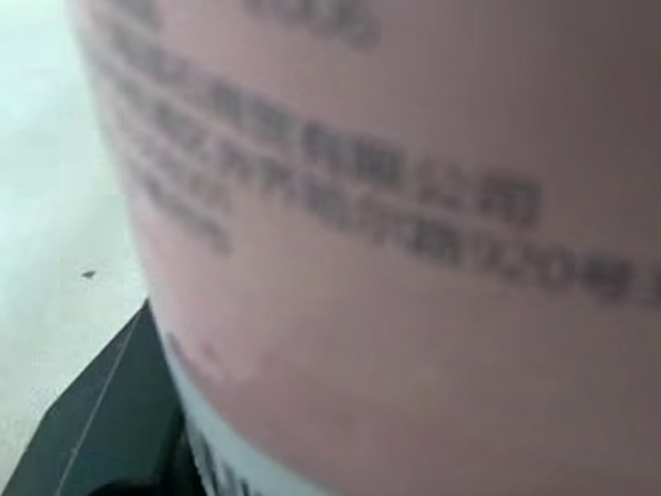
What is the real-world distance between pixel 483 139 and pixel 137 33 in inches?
0.90

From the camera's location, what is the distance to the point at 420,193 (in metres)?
0.045

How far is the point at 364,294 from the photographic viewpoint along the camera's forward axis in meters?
0.050

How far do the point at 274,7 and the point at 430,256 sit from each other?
0.055ft

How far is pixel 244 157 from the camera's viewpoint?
49 millimetres

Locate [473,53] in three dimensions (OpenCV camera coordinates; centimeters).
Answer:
(0.7, -1.0, 4.0)

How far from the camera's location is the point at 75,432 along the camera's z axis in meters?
0.069

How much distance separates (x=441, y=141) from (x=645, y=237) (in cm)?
1.3

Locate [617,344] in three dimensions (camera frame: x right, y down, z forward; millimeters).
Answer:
(17, 6, 46)

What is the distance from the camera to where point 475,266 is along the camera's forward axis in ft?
0.151

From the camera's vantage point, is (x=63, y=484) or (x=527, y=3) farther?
(x=63, y=484)

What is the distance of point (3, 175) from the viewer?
0.463 feet

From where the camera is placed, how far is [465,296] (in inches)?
1.86

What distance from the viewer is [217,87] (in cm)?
4.8

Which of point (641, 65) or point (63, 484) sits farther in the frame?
point (63, 484)

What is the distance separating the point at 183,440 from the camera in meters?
0.067

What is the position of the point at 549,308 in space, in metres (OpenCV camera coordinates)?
(0.013, 0.004, 0.046)

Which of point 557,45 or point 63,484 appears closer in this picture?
point 557,45

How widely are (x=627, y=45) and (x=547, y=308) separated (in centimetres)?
1.6
